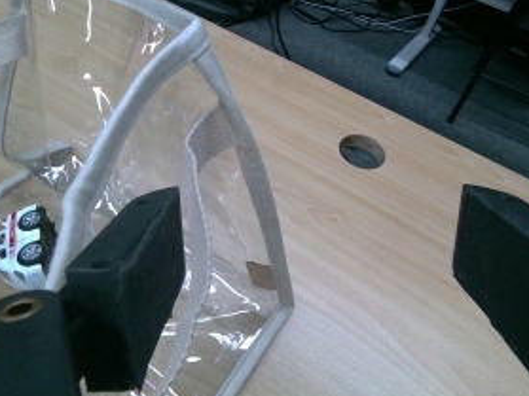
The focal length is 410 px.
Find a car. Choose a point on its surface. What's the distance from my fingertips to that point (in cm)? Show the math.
Where the fingertips would meet: at (316, 205), depth ~ 11.2 cm
Car: at (21, 243), depth ~ 25.9 cm
Ahead = object depth - fingertip depth = 25.9 - 11.2 = 14.7 cm
Right of the fingertips ~ -17.5 cm
Down from the fingertips ~ 3.3 cm
Distance = sqrt(ahead**2 + right**2 + down**2) = sqrt(14.7**2 + (-17.5)**2 + 3.3**2) = 23.1 cm
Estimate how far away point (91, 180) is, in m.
0.113
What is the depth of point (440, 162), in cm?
43.5
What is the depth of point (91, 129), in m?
0.382
